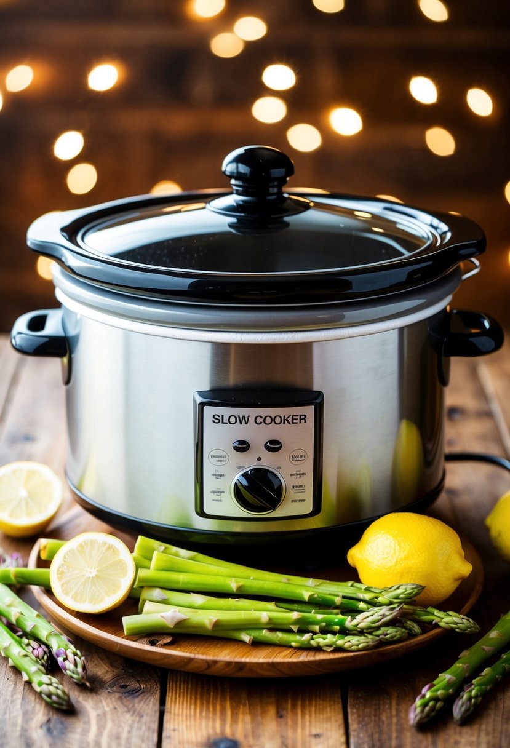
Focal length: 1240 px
Prompt: Hey, how wide's the slow cooker? A rough figure will do.
Response: approximately 34 cm

Prompt: Looking at this photo, what's the depth of the whole yellow lemon near (411, 555)? A rough figure will do.
Response: approximately 84 cm

Prompt: open gripper how much for the lemon slice near (92, 573)? A rough figure will do.
Response: approximately 6 cm

